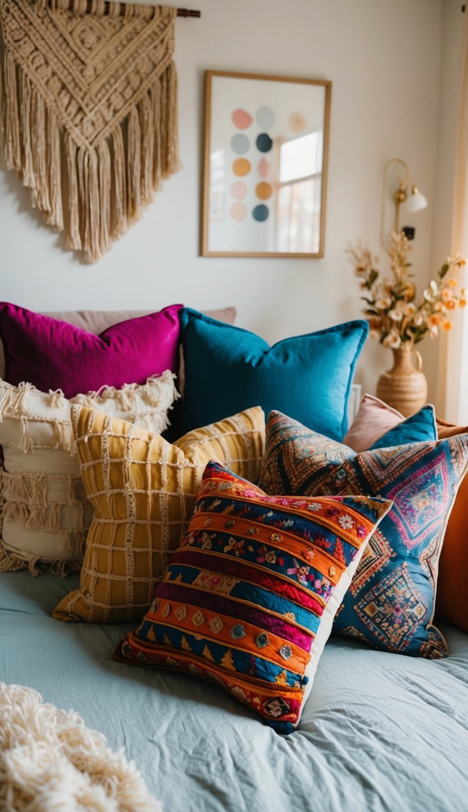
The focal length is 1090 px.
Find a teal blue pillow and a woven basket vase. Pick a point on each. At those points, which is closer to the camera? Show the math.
Teal blue pillow: pixel (269, 373), depth ~ 285.0 cm
Woven basket vase: pixel (404, 382), depth ~ 360.6 cm
Compare the depths: 285.0 < 360.6
Closer to the camera: teal blue pillow
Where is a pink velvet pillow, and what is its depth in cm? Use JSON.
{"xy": [370, 423], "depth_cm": 272.6}
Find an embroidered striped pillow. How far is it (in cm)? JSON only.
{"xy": [255, 590], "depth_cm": 214.2}
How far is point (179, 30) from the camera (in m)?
3.373
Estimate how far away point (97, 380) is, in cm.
282.2
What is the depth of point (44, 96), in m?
3.216
